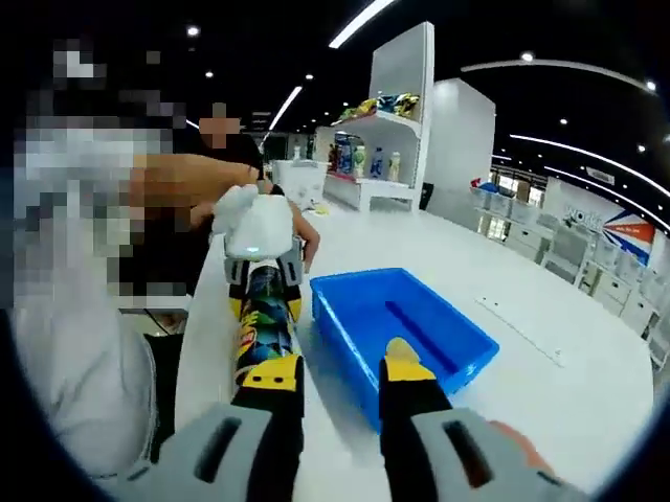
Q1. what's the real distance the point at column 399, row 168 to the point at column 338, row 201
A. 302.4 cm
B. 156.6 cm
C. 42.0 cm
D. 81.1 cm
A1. C. 42.0 cm

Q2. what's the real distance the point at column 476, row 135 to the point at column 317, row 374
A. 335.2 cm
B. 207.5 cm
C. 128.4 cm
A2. A. 335.2 cm

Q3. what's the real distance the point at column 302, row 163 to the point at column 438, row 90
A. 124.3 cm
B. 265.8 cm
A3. B. 265.8 cm

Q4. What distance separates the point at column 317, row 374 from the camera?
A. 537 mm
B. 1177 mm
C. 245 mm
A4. C. 245 mm

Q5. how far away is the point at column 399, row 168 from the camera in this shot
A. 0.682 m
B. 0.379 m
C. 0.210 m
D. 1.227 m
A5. D. 1.227 m

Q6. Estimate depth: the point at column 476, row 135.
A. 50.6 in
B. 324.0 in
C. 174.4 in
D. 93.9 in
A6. D. 93.9 in

